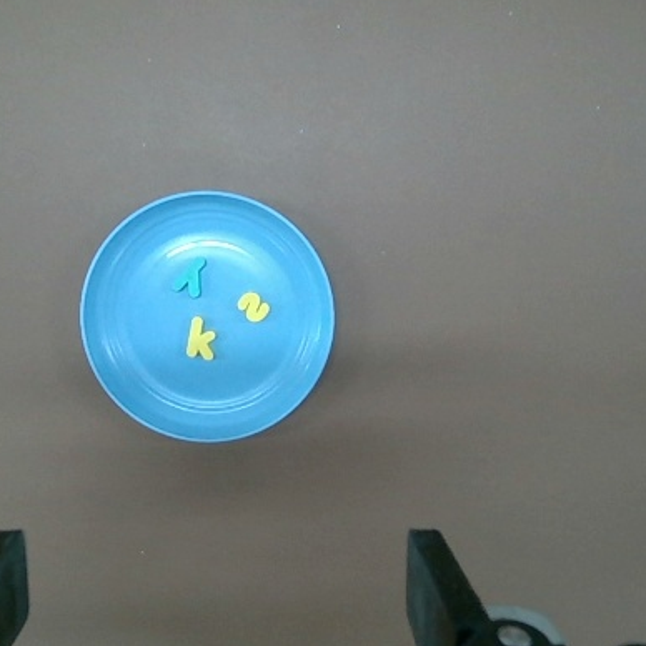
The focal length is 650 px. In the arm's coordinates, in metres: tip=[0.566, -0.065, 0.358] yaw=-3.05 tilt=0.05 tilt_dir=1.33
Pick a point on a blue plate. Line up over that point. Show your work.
Blue plate: at (140, 377)
Going straight down, the gripper lands at: (254, 317)
Gap right in the picture ~ -0.093 m
Gap up in the picture ~ -0.047 m
Picture right, in the arm's axes = (cos(yaw), sin(yaw)) = (cos(-3.05), sin(-3.05)) = (-0.996, -0.091)
Picture up, in the arm's axes = (-sin(yaw), cos(yaw)) = (0.091, -0.996)
Move = gap right * picture right + gap up * picture up = -0.093 * (-0.996, -0.091) + (-0.047) * (0.091, -0.996) = (0.088, 0.055) m
Target = tip + move = (0.566, -0.065) + (0.088, 0.055) = (0.654, -0.010) m
Distance to move = sqrt(0.088**2 + 0.055**2) = 0.104 m
Already lined up (within 0.02 m)? 0.104 >= 0.02, so no
